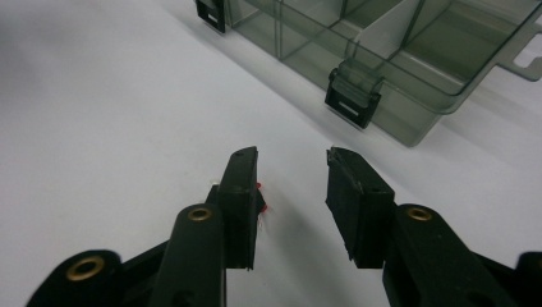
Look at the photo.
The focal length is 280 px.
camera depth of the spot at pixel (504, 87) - 16.4 cm
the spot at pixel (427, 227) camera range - 6.2 cm
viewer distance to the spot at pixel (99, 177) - 14.0 cm
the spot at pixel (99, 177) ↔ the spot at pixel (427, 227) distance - 14.5 cm
